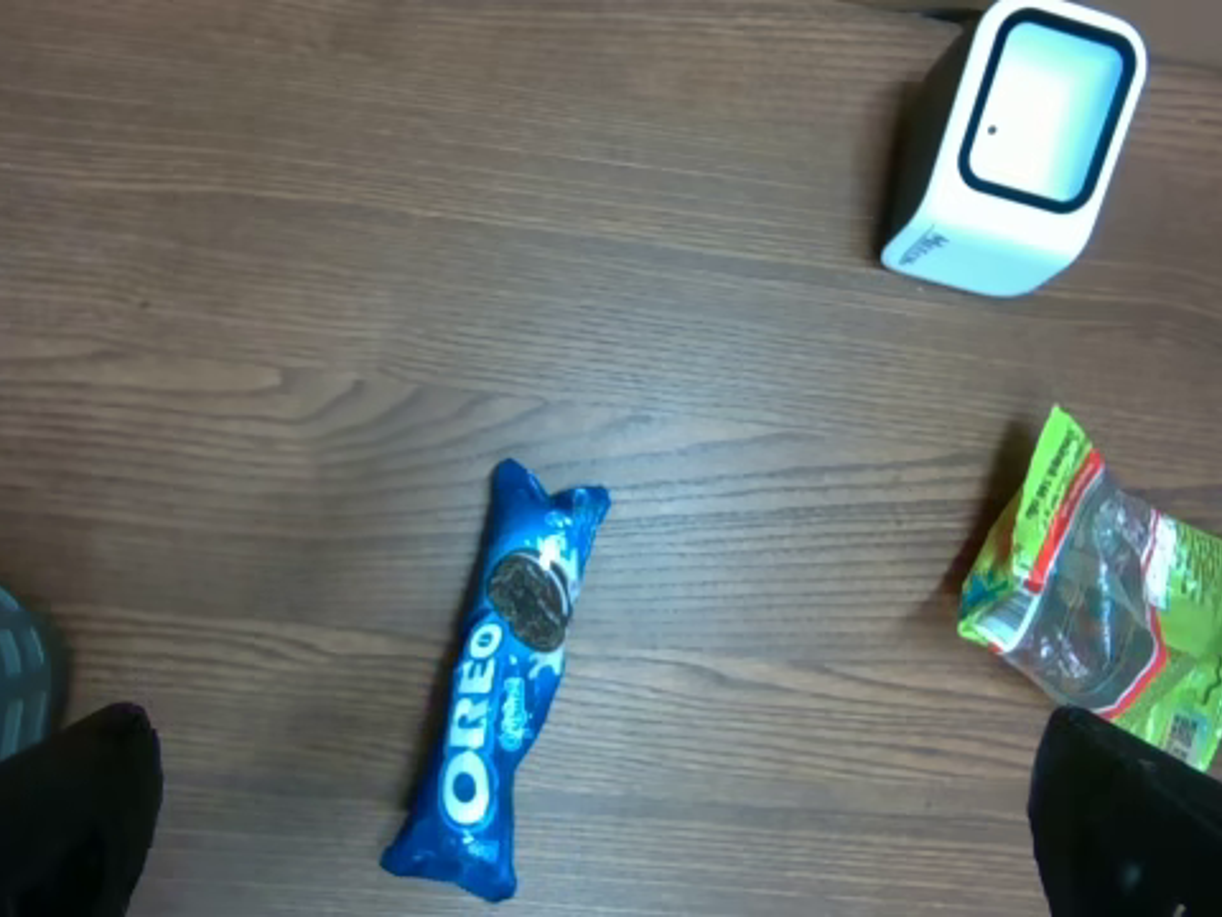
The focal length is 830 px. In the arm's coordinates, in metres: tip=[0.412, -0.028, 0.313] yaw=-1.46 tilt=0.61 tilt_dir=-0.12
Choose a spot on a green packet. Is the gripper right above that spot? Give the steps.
Green packet: at (1116, 599)
Going straight down, the gripper lands at: (482, 616)
Error right in the picture ≈ 0.319 m
Error up in the picture ≈ 0.008 m
Picture right, in the arm's axes = (cos(yaw), sin(yaw)) = (cos(-1.46), sin(-1.46)) = (0.111, -0.994)
Picture up, in the arm's axes = (-sin(yaw), cos(yaw)) = (0.994, 0.111)
Move = error right * picture right + error up * picture up = 0.319 * (0.111, -0.994) + 0.008 * (0.994, 0.111) = (0.043, -0.316) m
Target = tip + move = (0.412, -0.028) + (0.043, -0.316) = (0.455, -0.344) m
Length of the move = sqrt(0.043^2 + (-0.316)^2) = 0.319 m
Lined up (within 0.02 m)? 0.319 >= 0.02, so no
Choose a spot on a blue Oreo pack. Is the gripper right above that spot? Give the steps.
Blue Oreo pack: at (454, 844)
Going straight down, the gripper lands at: (482, 616)
Error right in the picture ≈ -0.010 m
Error up in the picture ≈ -0.098 m
Picture right, in the arm's axes = (cos(yaw), sin(yaw)) = (cos(-1.46), sin(-1.46)) = (0.111, -0.994)
Picture up, in the arm's axes = (-sin(yaw), cos(yaw)) = (0.994, 0.111)
Move = error right * picture right + error up * picture up = -0.010 * (0.111, -0.994) + (-0.098) * (0.994, 0.111) = (-0.099, -0.001) m
Target = tip + move = (0.412, -0.028) + (-0.099, -0.001) = (0.313, -0.029) m
Length of the move = sqrt((-0.099)^2 + (-0.001)^2) = 0.099 m
Lined up (within 0.02 m)? 0.099 >= 0.02, so no
